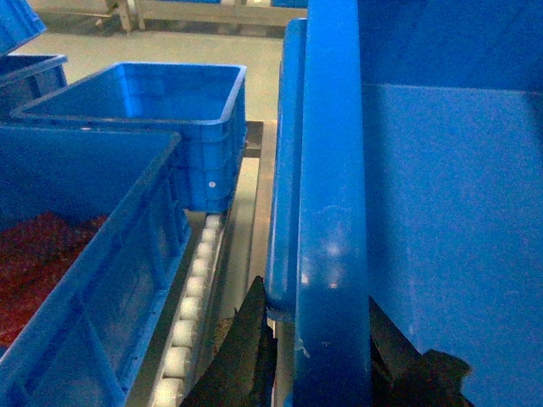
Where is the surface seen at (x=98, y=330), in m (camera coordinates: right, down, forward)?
(-0.136, 0.091, 0.258)

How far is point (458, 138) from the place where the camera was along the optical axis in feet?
0.899

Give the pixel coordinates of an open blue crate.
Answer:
(162,119)

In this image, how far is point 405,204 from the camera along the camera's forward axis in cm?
25.5

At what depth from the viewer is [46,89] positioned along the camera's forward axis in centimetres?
80.8

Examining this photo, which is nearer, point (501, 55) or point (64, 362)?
point (64, 362)

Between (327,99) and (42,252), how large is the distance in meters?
0.523

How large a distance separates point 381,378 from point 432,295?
17.6 centimetres

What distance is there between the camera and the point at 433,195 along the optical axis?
0.835 ft

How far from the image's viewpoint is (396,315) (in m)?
0.221

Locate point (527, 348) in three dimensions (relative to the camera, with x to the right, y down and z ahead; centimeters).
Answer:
(16.8, 9.4, 23.0)

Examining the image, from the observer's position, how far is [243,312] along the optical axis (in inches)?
3.13

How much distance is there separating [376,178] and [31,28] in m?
0.901

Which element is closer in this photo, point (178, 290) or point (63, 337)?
point (63, 337)

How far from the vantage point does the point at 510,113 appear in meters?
0.282

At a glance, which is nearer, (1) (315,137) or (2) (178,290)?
(1) (315,137)

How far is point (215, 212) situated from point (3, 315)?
307mm

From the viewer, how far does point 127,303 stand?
0.312 m
